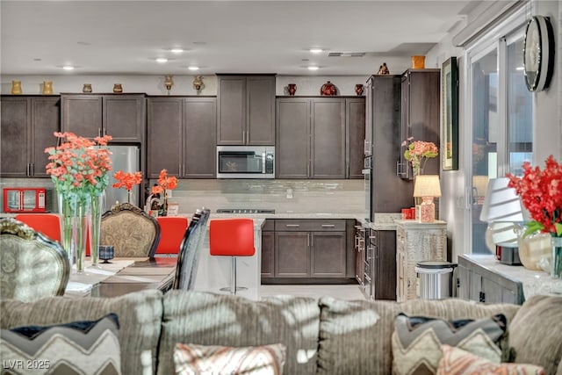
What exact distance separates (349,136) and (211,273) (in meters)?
3.43

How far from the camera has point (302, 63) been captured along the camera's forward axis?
7.89m

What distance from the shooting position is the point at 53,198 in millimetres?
8812

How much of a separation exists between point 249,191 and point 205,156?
857mm

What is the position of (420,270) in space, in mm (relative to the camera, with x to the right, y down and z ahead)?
(1155, 692, 5188)

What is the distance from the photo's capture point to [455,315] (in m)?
2.37

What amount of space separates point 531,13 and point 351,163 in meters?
4.73

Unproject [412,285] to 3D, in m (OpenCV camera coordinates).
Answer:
(1.26, 0.94, 5.98)

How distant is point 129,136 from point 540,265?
6.25 metres

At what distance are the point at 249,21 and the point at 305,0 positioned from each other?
817 millimetres

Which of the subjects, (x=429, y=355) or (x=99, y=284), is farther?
(x=99, y=284)

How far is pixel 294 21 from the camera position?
5723mm

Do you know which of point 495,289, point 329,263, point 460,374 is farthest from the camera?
point 329,263

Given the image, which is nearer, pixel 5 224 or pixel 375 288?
pixel 5 224

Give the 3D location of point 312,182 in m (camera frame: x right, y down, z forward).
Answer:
(0.45, -0.08, 8.99)

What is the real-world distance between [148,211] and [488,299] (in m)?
5.02

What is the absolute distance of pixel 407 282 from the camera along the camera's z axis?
608 centimetres

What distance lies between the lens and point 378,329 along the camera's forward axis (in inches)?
93.4

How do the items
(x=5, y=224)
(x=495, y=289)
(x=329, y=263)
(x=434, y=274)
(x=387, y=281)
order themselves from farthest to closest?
(x=329, y=263)
(x=387, y=281)
(x=434, y=274)
(x=495, y=289)
(x=5, y=224)

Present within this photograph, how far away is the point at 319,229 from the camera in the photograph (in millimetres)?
8359

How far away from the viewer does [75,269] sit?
3953 mm

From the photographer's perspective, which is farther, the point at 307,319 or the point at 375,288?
the point at 375,288

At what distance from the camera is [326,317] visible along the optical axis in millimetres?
2408
